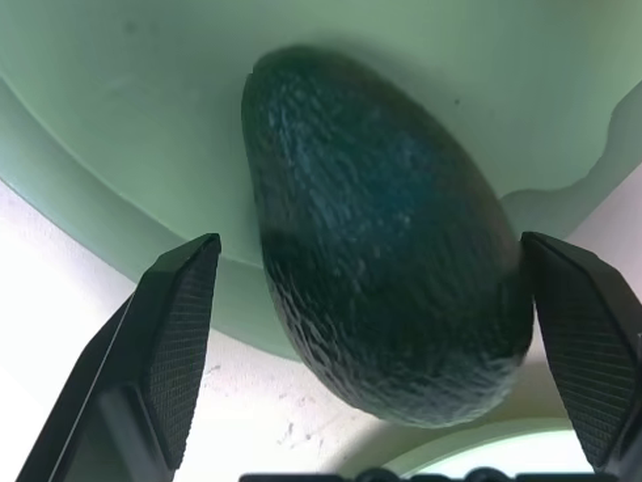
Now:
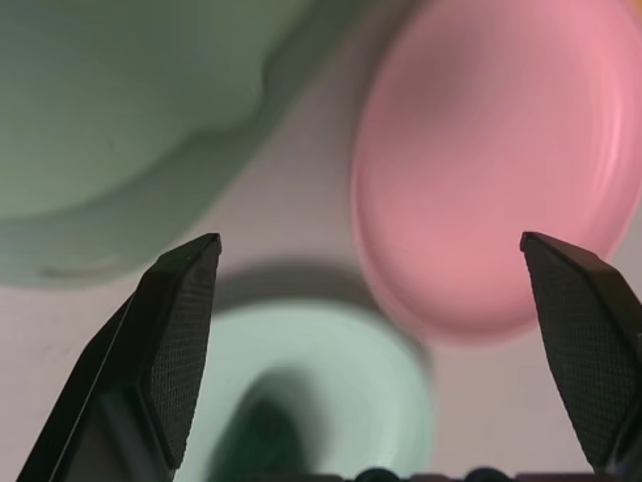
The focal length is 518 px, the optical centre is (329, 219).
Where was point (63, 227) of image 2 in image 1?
hidden
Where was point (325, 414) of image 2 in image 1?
out of view
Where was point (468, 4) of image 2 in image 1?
out of view
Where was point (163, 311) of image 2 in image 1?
on the gripper
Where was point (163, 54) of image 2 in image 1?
[487, 85]
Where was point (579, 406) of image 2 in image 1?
on the gripper
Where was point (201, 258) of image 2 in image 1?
on the gripper
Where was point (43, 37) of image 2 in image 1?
[358, 53]
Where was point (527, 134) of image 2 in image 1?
out of view
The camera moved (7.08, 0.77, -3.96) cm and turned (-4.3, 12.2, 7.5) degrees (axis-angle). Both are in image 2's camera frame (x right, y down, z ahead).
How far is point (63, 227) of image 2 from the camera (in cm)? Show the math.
In image 1: hidden, so can't triangulate
Depth ≈ 19.8 cm
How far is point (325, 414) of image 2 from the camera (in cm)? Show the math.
In image 1: out of view, so can't triangulate
Depth ≈ 27.1 cm
